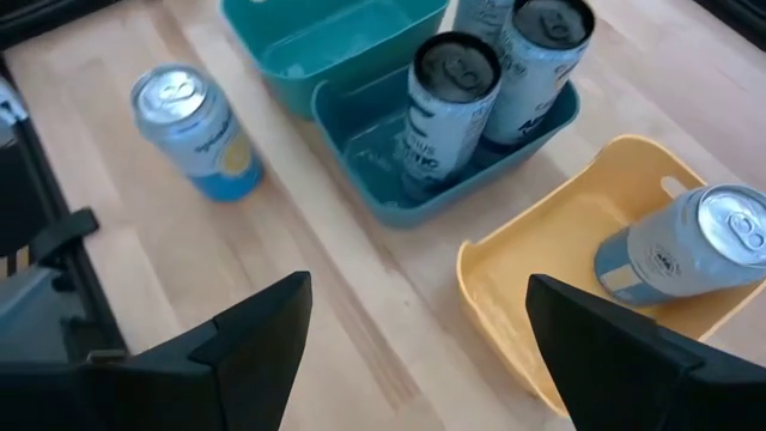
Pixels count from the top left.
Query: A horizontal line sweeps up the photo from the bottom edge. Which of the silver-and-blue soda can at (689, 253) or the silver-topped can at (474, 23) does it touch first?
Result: the silver-and-blue soda can
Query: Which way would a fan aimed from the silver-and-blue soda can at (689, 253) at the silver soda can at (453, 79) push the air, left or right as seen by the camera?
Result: left
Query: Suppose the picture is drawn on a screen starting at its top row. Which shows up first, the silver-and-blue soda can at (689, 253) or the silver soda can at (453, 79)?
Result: the silver soda can
